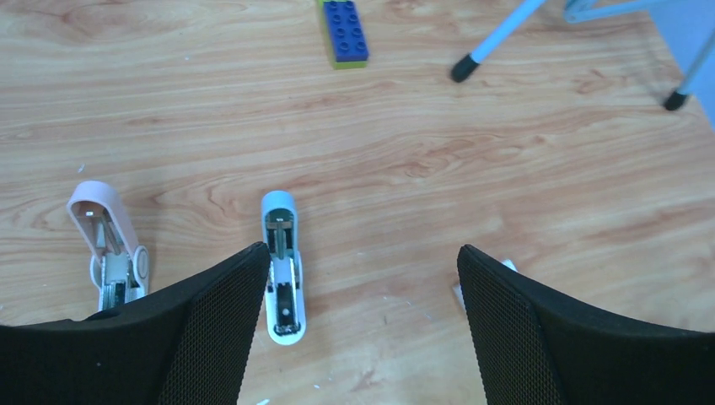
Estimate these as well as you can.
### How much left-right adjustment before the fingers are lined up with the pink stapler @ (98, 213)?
6.0 inches to the left.

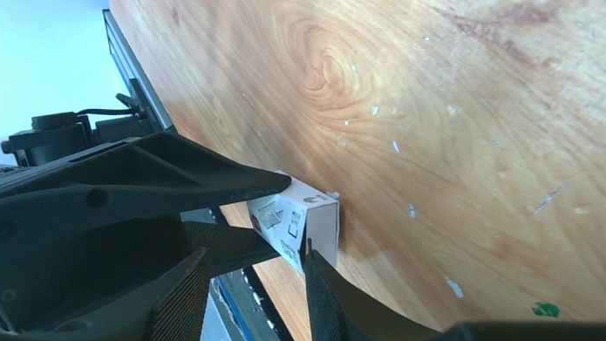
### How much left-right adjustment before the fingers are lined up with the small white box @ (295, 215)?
0.6 inches to the right.

